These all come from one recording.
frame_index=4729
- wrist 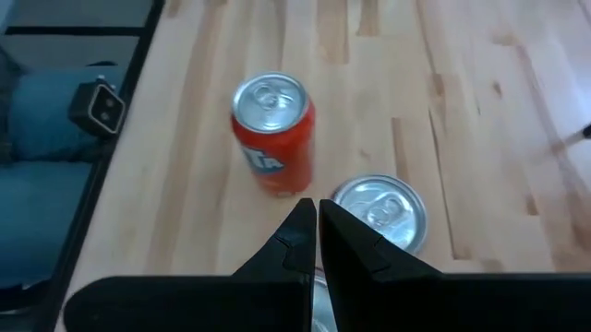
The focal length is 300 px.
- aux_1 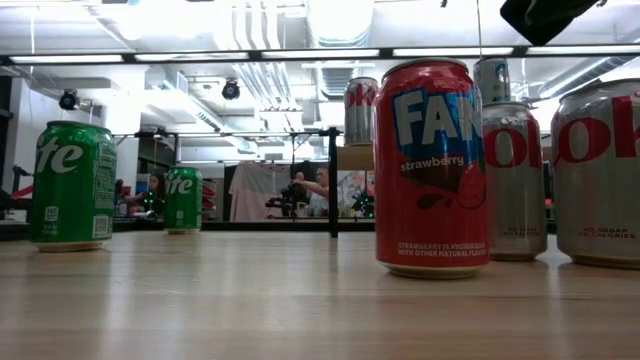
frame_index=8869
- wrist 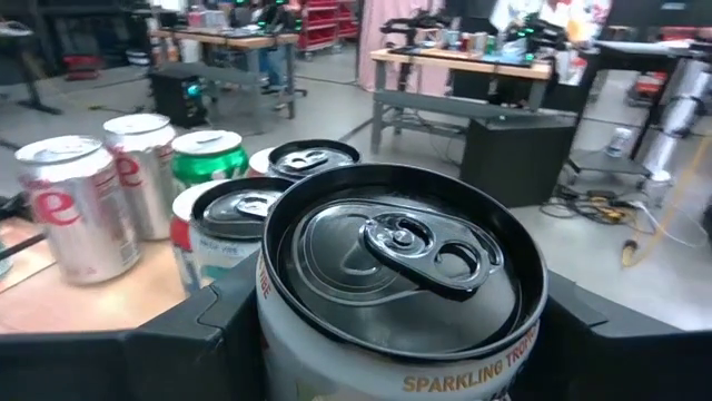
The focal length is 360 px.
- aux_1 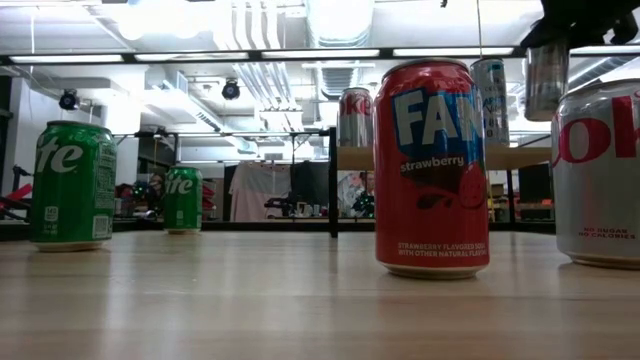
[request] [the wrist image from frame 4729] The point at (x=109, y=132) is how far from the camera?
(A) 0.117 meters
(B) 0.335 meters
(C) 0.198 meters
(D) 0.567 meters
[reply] B
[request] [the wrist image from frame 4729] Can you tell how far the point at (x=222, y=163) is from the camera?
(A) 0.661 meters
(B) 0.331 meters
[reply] B
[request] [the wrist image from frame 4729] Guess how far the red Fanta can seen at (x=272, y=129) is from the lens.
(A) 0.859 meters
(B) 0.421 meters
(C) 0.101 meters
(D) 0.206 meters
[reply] D
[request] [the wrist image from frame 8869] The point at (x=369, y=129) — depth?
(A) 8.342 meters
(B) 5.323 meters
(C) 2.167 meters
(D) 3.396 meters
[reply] D
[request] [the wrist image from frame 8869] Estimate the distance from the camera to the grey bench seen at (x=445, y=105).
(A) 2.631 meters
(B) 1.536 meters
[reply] A
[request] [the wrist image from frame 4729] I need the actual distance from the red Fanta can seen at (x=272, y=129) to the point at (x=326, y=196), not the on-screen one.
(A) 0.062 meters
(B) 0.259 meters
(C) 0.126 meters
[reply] C
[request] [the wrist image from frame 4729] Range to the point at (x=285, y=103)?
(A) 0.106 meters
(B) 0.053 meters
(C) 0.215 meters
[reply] C
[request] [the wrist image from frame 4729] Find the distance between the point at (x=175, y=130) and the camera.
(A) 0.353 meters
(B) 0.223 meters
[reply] A
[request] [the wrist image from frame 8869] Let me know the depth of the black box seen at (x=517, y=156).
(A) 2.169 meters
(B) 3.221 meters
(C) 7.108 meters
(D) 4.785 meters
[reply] A
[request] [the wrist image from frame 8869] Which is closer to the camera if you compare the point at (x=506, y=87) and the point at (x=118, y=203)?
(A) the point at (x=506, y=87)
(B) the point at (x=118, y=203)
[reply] B
